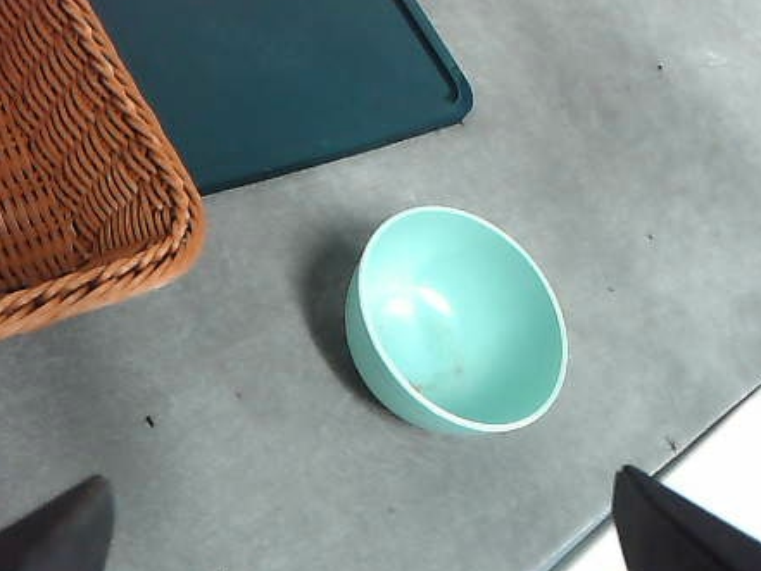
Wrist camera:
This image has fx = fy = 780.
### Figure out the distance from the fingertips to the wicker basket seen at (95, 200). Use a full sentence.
The distance separating the wicker basket seen at (95, 200) from the fingertips is 0.267 m.

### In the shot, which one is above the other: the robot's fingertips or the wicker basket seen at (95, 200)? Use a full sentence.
In the shot, the wicker basket seen at (95, 200) is above the robot's fingertips.

